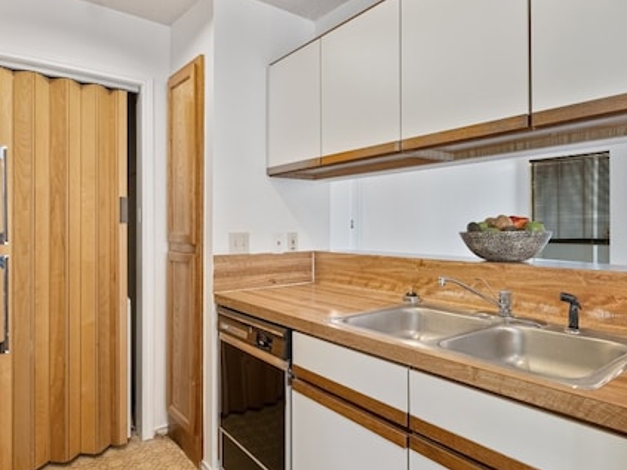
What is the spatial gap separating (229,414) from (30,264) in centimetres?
127

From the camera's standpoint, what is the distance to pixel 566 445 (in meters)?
0.89

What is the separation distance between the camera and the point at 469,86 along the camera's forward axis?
56.5 inches

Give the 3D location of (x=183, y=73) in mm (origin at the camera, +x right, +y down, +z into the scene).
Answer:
(-713, -882, 2358)

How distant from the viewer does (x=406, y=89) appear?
1634 mm

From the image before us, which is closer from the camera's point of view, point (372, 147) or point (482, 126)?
point (482, 126)

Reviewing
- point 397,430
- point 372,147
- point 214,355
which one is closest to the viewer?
point 397,430

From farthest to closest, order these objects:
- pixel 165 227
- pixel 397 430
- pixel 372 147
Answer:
pixel 165 227 > pixel 372 147 > pixel 397 430

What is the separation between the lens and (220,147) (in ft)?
7.09

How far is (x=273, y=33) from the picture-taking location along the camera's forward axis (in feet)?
7.79

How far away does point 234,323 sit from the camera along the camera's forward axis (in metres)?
1.99

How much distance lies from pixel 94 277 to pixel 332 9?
200 cm

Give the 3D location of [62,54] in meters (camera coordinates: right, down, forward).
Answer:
(-1.30, -0.94, 2.24)

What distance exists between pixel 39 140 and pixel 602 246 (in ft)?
11.0

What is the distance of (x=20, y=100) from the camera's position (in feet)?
7.17

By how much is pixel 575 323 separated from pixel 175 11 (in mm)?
2442

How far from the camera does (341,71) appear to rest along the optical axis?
1918 mm

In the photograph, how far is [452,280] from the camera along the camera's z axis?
5.43 ft

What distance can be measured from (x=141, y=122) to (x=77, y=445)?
1.83 m

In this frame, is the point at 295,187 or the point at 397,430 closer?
the point at 397,430

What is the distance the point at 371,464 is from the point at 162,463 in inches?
58.4

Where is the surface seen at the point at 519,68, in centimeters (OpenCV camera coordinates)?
(62, -50, 130)

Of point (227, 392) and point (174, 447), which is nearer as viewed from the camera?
point (227, 392)
